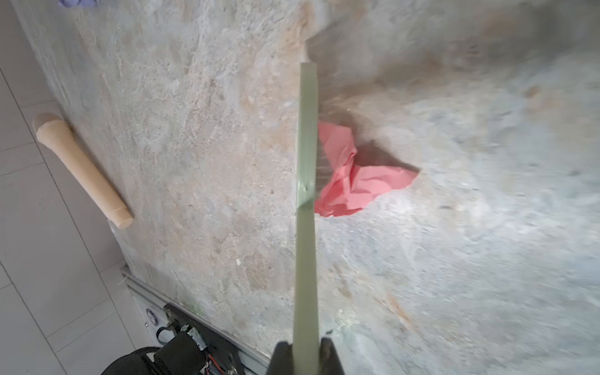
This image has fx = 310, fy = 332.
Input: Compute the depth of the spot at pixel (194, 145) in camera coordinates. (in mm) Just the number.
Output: 302
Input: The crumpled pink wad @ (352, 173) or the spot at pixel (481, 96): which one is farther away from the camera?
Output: crumpled pink wad @ (352, 173)
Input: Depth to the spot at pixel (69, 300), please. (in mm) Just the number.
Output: 630
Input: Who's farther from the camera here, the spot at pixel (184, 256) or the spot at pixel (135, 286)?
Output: spot at pixel (135, 286)
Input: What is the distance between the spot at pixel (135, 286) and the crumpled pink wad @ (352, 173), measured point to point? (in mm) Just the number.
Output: 649
